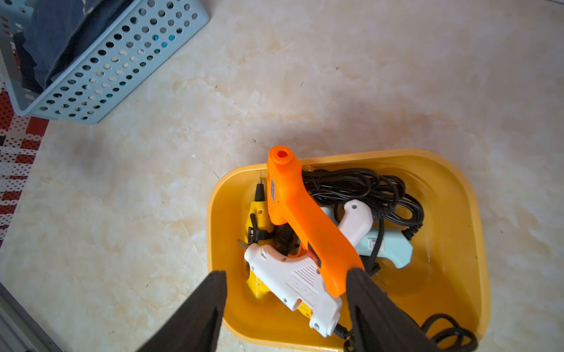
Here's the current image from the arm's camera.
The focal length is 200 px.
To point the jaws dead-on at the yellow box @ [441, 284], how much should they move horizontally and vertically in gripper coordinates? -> Move 15.7 centimeters right and 9.2 centimeters down.
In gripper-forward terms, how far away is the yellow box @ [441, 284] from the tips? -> About 6.9 centimeters, forward only.
